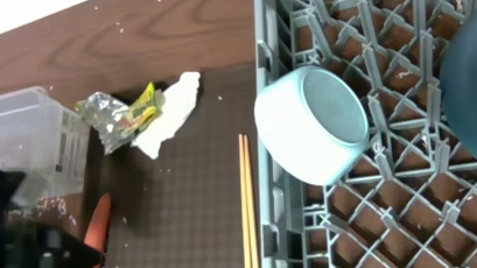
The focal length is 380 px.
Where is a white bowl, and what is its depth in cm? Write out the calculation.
Pixel: (309, 112)
Endpoints: (282, 78), (344, 171)
Apparent size = sqrt((344 - 282)**2 + (171 - 78)**2) = 112 px
Real size ~ 10.2 cm
Distance from the camera = focal length * real size / apparent size = 380 * 10.2 / 112 = 34.6 cm
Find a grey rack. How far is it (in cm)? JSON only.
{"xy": [369, 29], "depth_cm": 40.4}
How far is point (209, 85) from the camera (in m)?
0.517
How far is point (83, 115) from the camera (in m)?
0.547
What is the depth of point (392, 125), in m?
0.409
